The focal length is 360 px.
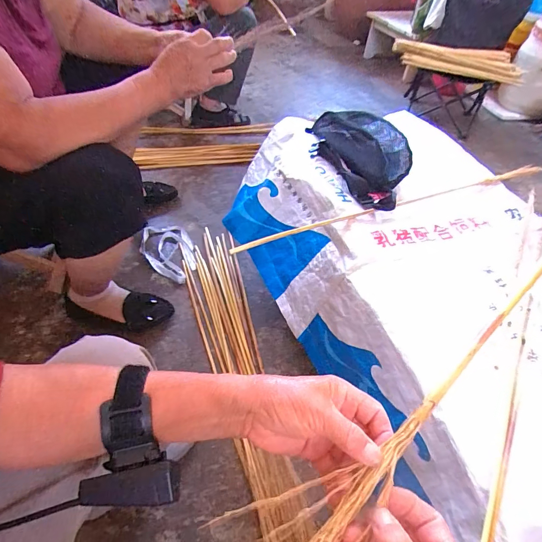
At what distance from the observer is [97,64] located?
2.566ft

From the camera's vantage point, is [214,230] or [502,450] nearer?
[502,450]

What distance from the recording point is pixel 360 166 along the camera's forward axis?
761 millimetres

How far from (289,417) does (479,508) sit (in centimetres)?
30.3

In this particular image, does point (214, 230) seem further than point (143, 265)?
Yes

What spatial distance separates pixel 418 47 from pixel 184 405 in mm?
1529

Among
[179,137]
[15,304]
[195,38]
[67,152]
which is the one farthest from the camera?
[179,137]

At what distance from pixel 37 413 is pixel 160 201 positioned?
931mm

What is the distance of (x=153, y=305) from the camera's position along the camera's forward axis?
839mm

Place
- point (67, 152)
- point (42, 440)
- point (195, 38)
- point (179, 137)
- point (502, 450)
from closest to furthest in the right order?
point (42, 440), point (502, 450), point (67, 152), point (195, 38), point (179, 137)

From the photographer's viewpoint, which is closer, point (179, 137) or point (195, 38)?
point (195, 38)

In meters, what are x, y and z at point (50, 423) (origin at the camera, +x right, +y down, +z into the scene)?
(-0.162, 0.112, 0.262)

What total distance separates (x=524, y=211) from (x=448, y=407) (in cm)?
48.4

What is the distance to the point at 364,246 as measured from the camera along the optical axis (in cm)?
63.6

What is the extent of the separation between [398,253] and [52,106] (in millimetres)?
574

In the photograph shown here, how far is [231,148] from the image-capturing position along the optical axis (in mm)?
1298

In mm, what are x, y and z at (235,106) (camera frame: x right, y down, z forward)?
(-140, -647, 1402)

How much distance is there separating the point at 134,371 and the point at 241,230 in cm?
58.2

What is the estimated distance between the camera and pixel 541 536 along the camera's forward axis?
0.384 meters

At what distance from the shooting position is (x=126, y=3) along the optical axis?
1231mm

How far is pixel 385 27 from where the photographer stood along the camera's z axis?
5.576ft

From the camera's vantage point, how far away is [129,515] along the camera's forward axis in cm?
58.7

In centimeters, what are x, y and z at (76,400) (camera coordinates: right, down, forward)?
(-14.6, 9.7, 26.8)
